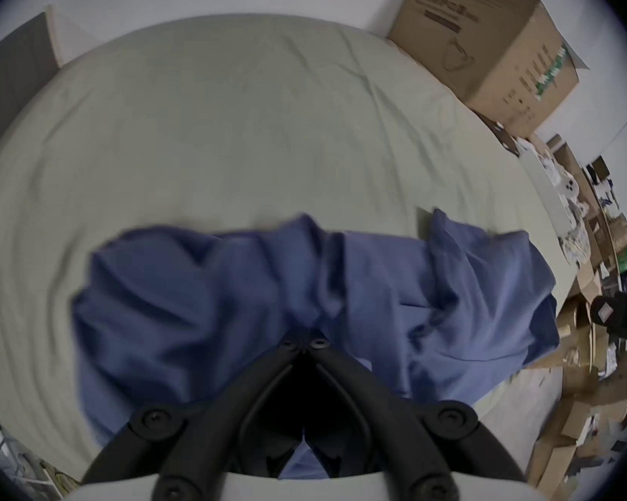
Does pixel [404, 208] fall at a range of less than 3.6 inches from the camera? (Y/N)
N

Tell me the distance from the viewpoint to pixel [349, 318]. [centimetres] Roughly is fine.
In this image, the depth of pixel [349, 318] is roughly 14 centimetres.

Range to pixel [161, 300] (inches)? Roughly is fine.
Pixel [161, 300] sits 5 inches from the camera.

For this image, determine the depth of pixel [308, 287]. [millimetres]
The distance between the lens and pixel [308, 287] is 143 millimetres.

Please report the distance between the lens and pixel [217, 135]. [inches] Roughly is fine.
In camera coordinates, pixel [217, 135] has a depth of 7 inches.

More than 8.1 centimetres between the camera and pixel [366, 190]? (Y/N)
Y

